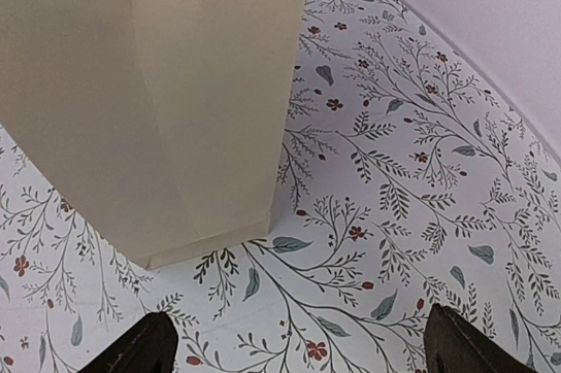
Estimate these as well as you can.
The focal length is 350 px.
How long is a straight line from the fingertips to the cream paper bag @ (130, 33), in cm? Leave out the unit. 10.1
